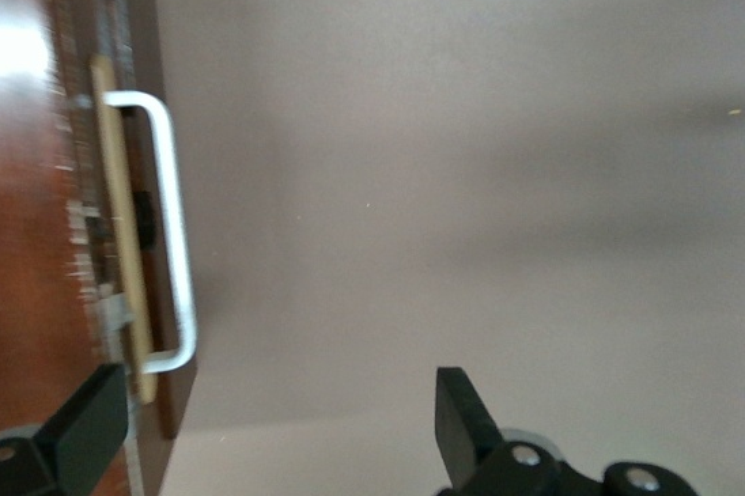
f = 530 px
<question>I need to line up with the white handle. How far sideways?</question>
<answer>7.9 centimeters left.</answer>
<question>Would a 8 centimeters advance of the TCP along its approach vector fall short of the white handle?</question>
<answer>Yes.</answer>
